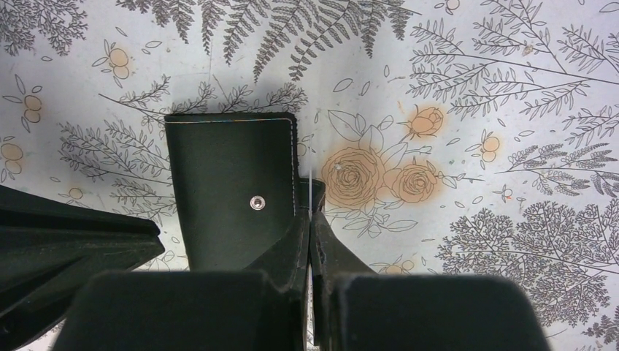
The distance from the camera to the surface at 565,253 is 9 in.
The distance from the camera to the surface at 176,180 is 7 in.
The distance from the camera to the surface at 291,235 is 4 in.
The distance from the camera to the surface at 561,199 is 8 in.
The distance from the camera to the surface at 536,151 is 8 in.
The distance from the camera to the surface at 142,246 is 7 in.
